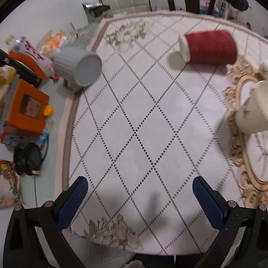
> How far are the point at (87, 110) and the grey ribbed cup @ (79, 66) from each other? I need it in inches. No need to be exact.
4 inches
> Work out how far the grey ribbed cup @ (79, 66) is from the camera's viewpoint. I need it in inches. No need to be exact.
8 inches
> What's the camera depth reading for the point at (154, 200)? I need it in inches. No need to be exact.
7 inches
